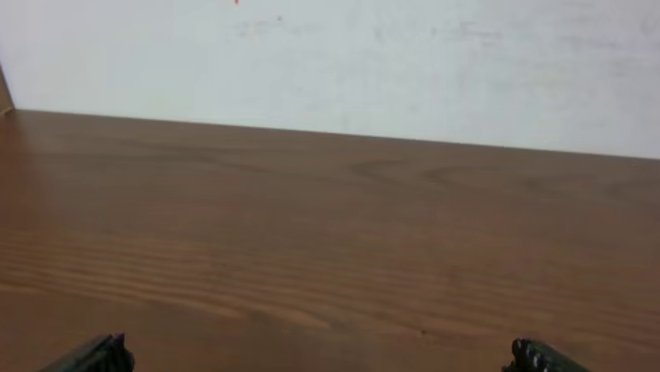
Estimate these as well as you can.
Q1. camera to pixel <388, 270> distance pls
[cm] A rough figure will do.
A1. approx. 38 cm

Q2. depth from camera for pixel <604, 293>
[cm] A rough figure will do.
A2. approx. 36 cm

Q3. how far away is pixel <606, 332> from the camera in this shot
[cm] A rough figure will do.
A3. approx. 32 cm

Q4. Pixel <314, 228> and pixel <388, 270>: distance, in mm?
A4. approx. 86 mm

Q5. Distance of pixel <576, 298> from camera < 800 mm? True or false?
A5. true

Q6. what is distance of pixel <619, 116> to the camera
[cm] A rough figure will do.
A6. approx. 57 cm

